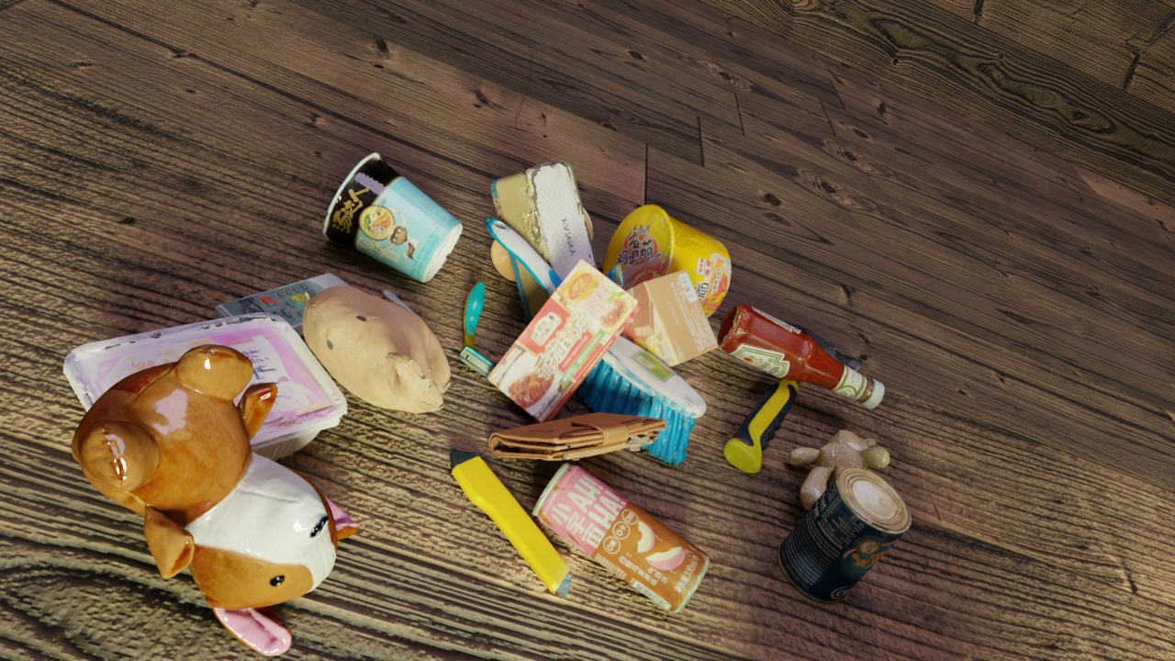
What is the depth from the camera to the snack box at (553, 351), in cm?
82.9
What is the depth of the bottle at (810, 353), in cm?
99.0
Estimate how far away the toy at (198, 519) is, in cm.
54.6
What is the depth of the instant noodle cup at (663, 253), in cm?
103.6
